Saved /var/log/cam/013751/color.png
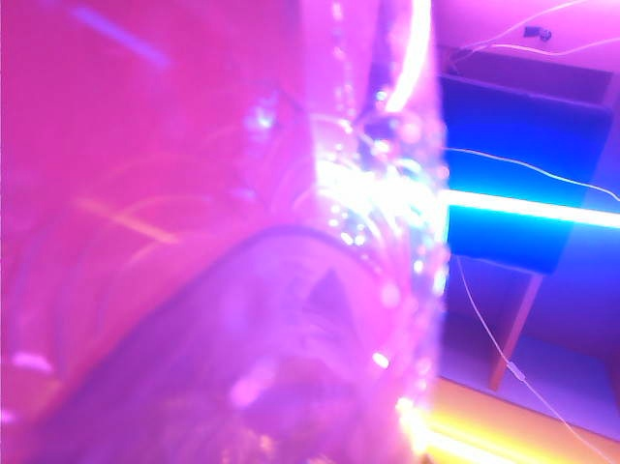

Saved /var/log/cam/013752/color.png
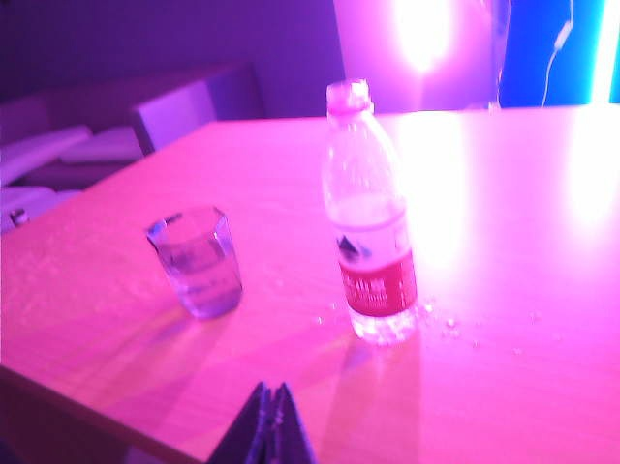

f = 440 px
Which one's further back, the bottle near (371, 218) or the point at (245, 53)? point at (245, 53)
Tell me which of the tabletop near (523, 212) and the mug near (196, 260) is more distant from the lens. tabletop
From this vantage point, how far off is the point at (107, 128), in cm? 275.6
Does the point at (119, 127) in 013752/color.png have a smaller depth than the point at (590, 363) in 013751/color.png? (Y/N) N
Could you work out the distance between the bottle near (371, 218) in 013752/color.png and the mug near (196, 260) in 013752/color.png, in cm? 19.5
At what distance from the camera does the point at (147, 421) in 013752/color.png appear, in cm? 38.0
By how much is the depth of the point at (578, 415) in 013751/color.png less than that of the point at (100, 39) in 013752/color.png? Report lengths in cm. 137.8
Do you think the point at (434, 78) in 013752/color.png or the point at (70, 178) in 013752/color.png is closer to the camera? point at (434, 78) in 013752/color.png
